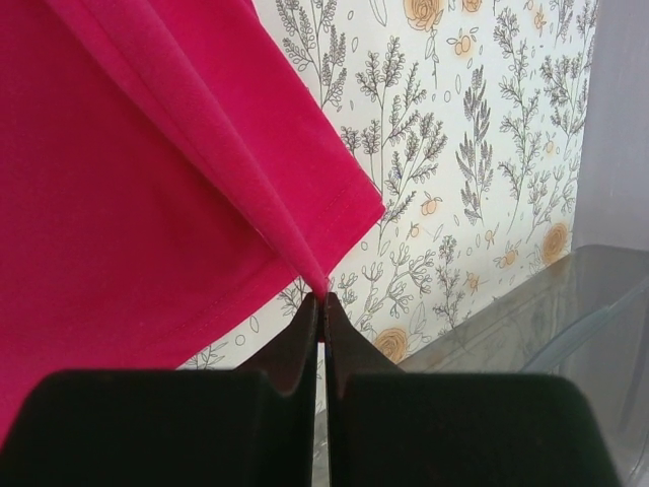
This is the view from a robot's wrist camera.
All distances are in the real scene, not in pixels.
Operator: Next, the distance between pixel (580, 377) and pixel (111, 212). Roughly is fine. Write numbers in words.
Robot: fifty-one centimetres
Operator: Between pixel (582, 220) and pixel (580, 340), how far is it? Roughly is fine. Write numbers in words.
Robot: nineteen centimetres
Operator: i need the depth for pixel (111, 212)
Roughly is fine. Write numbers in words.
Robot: sixteen centimetres
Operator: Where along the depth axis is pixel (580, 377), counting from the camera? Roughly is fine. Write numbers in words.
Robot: forty-five centimetres
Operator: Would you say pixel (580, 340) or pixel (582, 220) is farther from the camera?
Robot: pixel (582, 220)
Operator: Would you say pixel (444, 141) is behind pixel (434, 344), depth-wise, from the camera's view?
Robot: no
